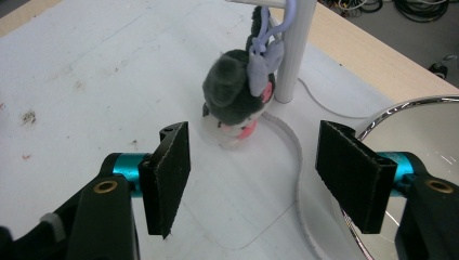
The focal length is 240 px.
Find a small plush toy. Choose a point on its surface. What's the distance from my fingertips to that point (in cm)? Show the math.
Where the fingertips would meet: at (247, 143), depth ≈ 11.2 cm
Small plush toy: at (239, 82), depth ≈ 17.5 cm
Ahead = object depth - fingertip depth = 17.5 - 11.2 = 6.3 cm
Right of the fingertips ≈ -0.1 cm
Down from the fingertips ≈ -4.1 cm
Distance = sqrt(ahead^2 + right^2 + down^2) = sqrt(6.3^2 + (-0.1)^2 + (-4.1)^2) = 7.5 cm
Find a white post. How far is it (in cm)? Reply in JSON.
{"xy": [296, 35], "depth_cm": 18.3}
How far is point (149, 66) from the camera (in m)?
0.31
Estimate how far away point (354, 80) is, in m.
0.27
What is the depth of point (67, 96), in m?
0.31
